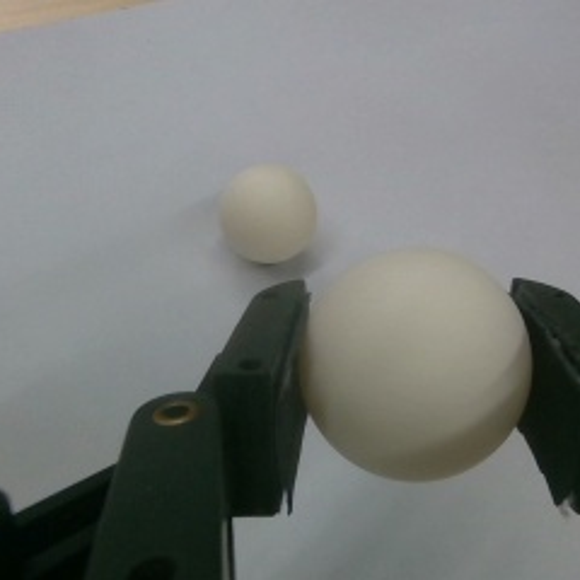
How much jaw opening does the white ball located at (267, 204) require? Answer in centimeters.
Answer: roughly 4 cm
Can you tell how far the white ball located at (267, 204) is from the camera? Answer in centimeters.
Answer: roughly 20 cm
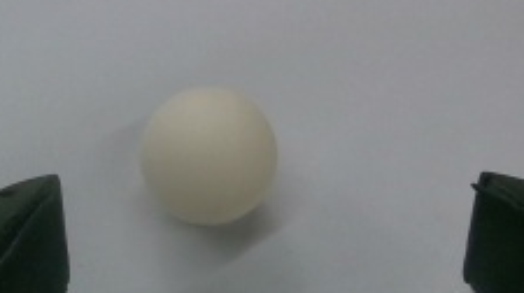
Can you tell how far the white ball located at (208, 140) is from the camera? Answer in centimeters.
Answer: roughly 13 cm
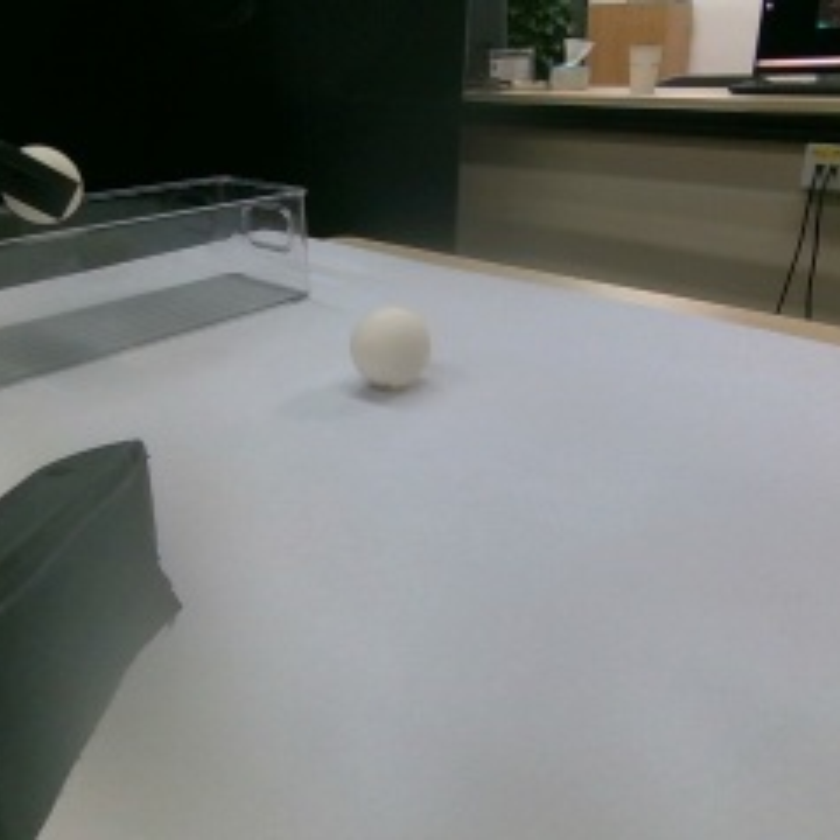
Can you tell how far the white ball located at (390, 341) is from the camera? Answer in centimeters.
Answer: roughly 36 cm
